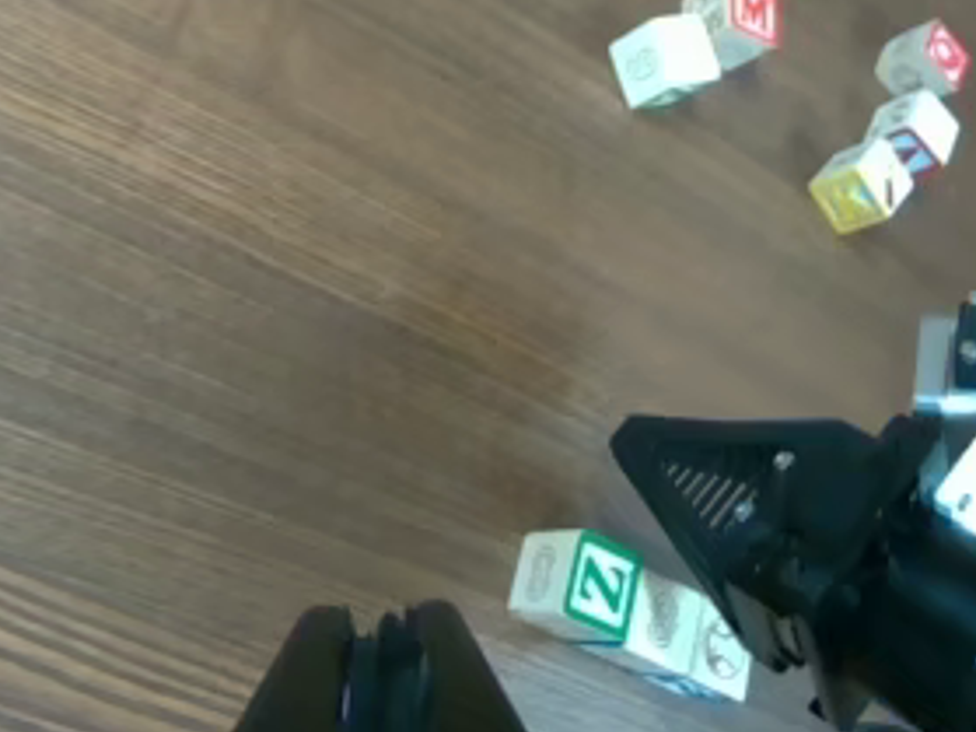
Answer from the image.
Tell me the width of the green-faced cube @ (575, 590) in the real world. Looks like 1.6 inches.
Is the white cube @ (659, 54)'s width under 0.9 inches? Return a boolean. False
Identify the one closer to the camera: the green-faced cube @ (575, 590) or the white cube @ (659, 54). That's the green-faced cube.
